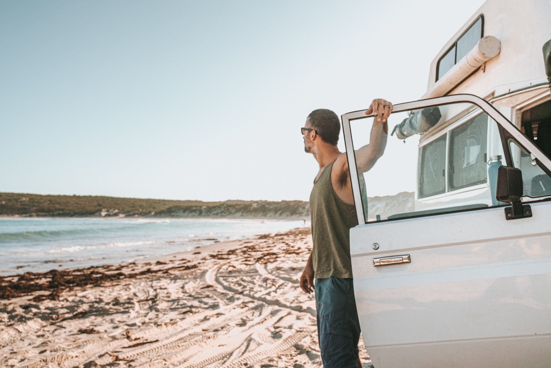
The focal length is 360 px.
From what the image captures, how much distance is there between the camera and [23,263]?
12789 millimetres

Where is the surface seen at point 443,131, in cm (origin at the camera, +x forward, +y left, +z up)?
(252, -117, 36)

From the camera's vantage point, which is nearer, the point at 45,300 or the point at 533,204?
the point at 533,204

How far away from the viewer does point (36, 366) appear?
12.6ft

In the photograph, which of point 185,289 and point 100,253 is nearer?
point 185,289

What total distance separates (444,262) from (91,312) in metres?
5.82

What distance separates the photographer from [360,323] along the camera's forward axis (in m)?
2.01

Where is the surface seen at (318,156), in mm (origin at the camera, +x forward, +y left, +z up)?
(2627, -314, 198)

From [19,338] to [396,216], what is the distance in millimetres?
5203

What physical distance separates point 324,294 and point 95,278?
8338 millimetres

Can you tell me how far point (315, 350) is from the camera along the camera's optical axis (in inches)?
154

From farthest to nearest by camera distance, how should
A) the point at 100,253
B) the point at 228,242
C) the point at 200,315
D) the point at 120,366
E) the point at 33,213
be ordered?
1. the point at 33,213
2. the point at 228,242
3. the point at 100,253
4. the point at 200,315
5. the point at 120,366

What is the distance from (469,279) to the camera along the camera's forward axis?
1.85m

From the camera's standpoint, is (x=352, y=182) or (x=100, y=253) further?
(x=100, y=253)

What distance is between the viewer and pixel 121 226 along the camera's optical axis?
119ft

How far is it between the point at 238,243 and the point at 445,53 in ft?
48.7

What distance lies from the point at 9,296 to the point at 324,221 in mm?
7693

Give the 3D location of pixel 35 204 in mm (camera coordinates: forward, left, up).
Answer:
(77938, 51805, -4521)

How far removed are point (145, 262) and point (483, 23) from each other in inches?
450

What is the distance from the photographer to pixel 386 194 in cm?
220

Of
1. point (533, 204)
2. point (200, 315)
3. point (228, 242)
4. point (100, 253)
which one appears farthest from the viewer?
point (228, 242)

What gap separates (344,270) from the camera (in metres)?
2.20

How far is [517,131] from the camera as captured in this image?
1940mm
